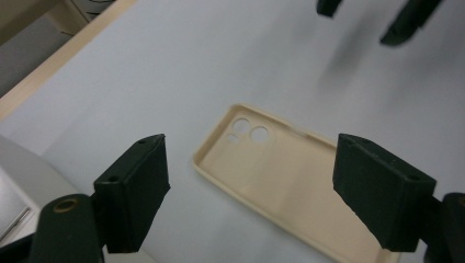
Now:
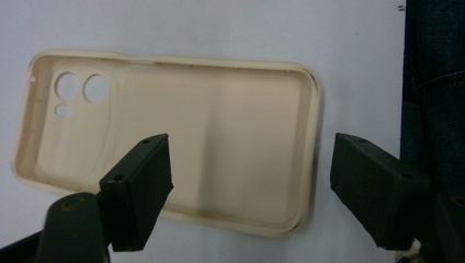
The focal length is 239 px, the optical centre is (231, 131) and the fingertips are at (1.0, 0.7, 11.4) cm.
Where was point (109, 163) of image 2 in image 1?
[251, 181]
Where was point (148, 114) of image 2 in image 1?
[289, 164]
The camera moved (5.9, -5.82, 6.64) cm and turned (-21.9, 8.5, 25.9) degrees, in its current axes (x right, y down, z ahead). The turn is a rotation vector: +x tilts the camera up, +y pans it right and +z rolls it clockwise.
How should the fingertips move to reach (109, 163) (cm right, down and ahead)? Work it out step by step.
In image 1: (251, 181)
Lens distortion: small
Corrected for the turn = (251, 181) rotated by (21.9, -8.5, -25.9) degrees = (215, 86)
Shift in x = 215 - 109 = 106 px
Pixels from centre = 215 - 231 = -16 px
Depth = (focal length * move right - pixels from centre * move ahead) / shift = (239 * 5.9 - (-16) * 6.64) / 106 = (1410.1 - (-106.24)) / 106 = 1516.34 / 106 = 14.3 cm
Right of the camera = (x - centre x) * depth / focal length = (109 - 231) * 14.3 / 239 = -7.3 cm
Down from the camera = (y - centre y) * depth / focal length = (163 - 131) * 14.3 / 239 = 1.9 cm
Offset = (right, down, depth) - fingertips = (-7.3, 1.9, 14.3) - (1.0, 0.7, 11.4) = (-8.3, 1.2, 2.9) cm
Between the fingers? no
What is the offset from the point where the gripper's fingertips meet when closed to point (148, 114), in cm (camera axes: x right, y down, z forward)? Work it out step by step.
In image 1: (289, 164)
Lens distortion: small
Corrected for the turn = (289, 164) rotated by (21.9, -8.5, -25.9) degrees = (243, 53)
Shift in x = 243 - 148 = 95 px
Pixels from centre = 243 - 231 = 12 px
Depth = (focal length * move right - pixels from centre * move ahead) / shift = (239 * 5.9 - 12 * 6.64) / 95 = (1410.1 - 79.68) / 95 = 1330.42 / 95 = 14.0 cm
Right of the camera = (x - centre x) * depth / focal length = (148 - 231) * 14.0 / 239 = -4.9 cm
Down from the camera = (y - centre y) * depth / focal length = (114 - 131) * 14.0 / 239 = -1.0 cm
Offset = (right, down, depth) - fingertips = (-4.9, -1.0, 14.0) - (1.0, 0.7, 11.4) = (-5.9, -1.7, 2.6) cm
Between the fingers? no
